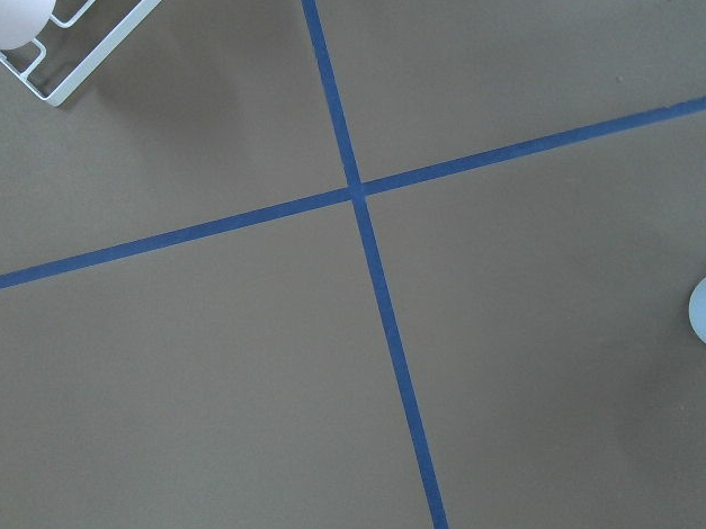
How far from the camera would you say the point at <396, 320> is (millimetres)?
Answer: 380
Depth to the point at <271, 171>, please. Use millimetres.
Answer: 388
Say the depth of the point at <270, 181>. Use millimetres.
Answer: 388
